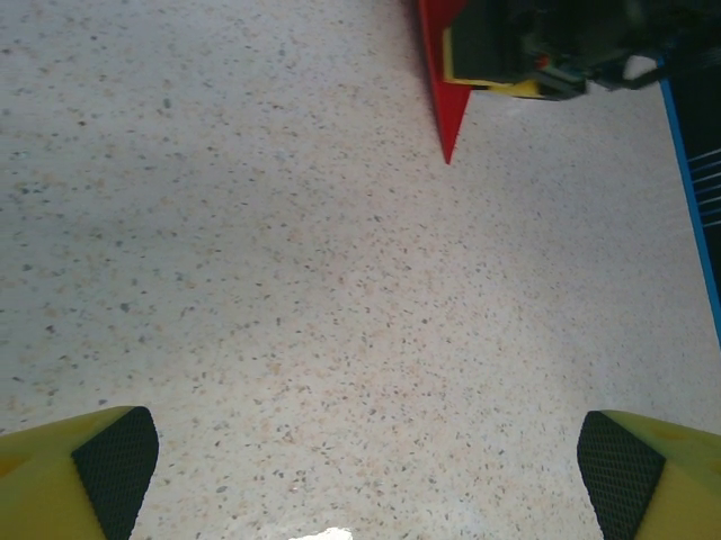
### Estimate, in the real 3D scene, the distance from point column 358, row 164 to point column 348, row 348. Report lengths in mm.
119 mm

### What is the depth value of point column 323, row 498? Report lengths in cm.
22 cm

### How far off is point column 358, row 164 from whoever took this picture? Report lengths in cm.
29 cm

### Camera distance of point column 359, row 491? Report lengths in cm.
24 cm

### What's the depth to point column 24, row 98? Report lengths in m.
0.19 m

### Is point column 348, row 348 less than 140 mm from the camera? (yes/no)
no

